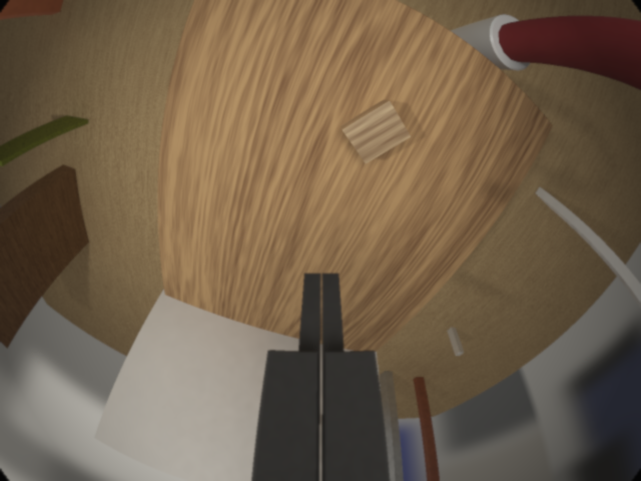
(1) camera to the block at x=376, y=130 distance pls
I need it in inches. Tell me briefly.
Solution: Roughly 11.1 in.
(2) How far is the spot at pixel x=127, y=211 from where the picture was taken (inches)? Tell me briefly.
Solution: It's 53.0 in away.
(3) How far away from the viewer does the spot at pixel x=453, y=297 sit (inches)? Tell me briefly.
Solution: The spot at pixel x=453, y=297 sits about 67.2 in away.
(4) I'm trying to figure out how much farther back the spot at pixel x=54, y=212 is than the spot at pixel x=453, y=124. Any idea (inches)? Tell me briefly.
Solution: 28.2 in behind.
(5) How far do you reckon the block at x=376, y=130 is from the spot at pixel x=54, y=212 (inches)? Tell me briefly.
Solution: I get 84.5 in.
(6) The spot at pixel x=391, y=386 or the spot at pixel x=297, y=237, farther from camera? Tell me briefly.
Solution: The spot at pixel x=391, y=386 is deeper.
